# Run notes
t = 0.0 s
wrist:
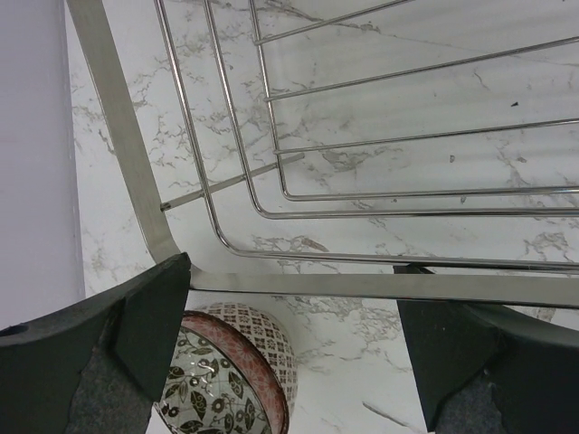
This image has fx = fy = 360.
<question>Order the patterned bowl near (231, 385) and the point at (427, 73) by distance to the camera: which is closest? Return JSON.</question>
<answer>{"estimate": "point at (427, 73)"}</answer>
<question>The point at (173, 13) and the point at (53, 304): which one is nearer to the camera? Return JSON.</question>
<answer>{"estimate": "point at (173, 13)"}</answer>
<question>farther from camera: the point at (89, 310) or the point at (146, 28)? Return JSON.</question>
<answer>{"estimate": "point at (146, 28)"}</answer>
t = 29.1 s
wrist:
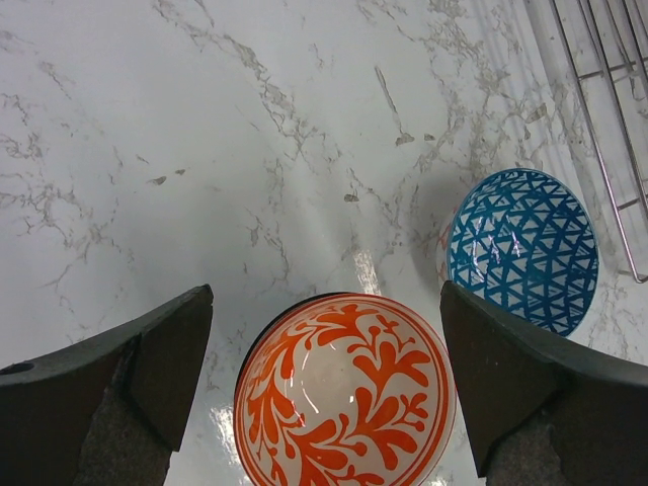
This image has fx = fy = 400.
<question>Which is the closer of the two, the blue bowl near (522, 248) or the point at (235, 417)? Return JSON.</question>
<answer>{"estimate": "point at (235, 417)"}</answer>
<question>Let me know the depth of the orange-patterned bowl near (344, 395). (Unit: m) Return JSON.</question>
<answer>{"estimate_m": 0.242}</answer>
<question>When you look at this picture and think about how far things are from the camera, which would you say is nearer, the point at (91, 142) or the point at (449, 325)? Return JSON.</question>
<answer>{"estimate": "point at (449, 325)"}</answer>
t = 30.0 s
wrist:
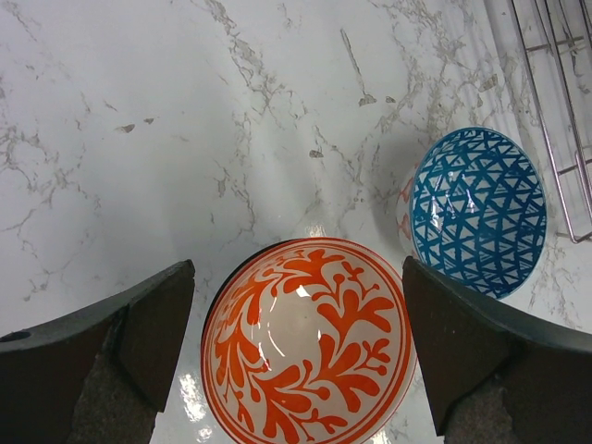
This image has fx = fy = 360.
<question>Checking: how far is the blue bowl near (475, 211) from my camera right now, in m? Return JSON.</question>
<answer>{"estimate_m": 0.291}</answer>
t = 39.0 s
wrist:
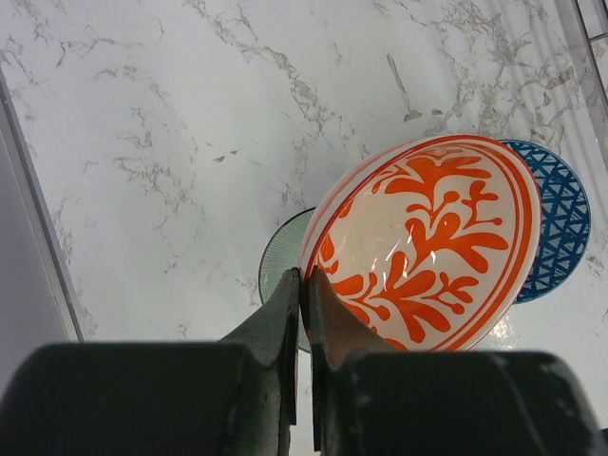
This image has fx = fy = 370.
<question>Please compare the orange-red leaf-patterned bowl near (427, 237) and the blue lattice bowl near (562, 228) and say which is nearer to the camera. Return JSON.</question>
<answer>{"estimate": "orange-red leaf-patterned bowl"}</answer>
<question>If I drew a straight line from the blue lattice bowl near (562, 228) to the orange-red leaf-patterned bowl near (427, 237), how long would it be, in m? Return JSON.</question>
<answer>{"estimate_m": 0.150}</answer>
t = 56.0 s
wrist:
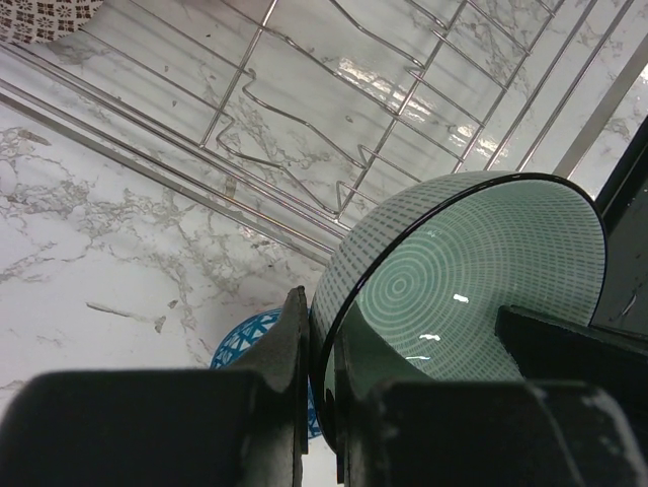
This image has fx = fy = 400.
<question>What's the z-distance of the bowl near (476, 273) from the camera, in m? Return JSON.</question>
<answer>{"estimate_m": 0.169}</answer>
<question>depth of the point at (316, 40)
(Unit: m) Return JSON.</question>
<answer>{"estimate_m": 0.285}</answer>
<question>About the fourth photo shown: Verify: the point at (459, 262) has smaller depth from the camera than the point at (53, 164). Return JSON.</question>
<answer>{"estimate": true}</answer>
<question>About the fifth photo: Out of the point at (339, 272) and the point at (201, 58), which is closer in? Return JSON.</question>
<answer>{"estimate": "point at (339, 272)"}</answer>
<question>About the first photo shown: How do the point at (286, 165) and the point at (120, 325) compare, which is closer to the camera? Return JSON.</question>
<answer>{"estimate": "point at (120, 325)"}</answer>
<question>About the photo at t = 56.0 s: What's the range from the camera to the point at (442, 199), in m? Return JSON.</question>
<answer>{"estimate_m": 0.102}</answer>
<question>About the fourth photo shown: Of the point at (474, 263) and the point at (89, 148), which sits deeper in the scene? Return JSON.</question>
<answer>{"estimate": "point at (89, 148)"}</answer>
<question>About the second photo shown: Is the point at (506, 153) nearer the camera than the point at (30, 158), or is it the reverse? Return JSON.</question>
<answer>{"estimate": "point at (30, 158)"}</answer>
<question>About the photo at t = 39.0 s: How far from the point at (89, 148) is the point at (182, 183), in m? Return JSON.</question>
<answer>{"estimate_m": 0.095}</answer>
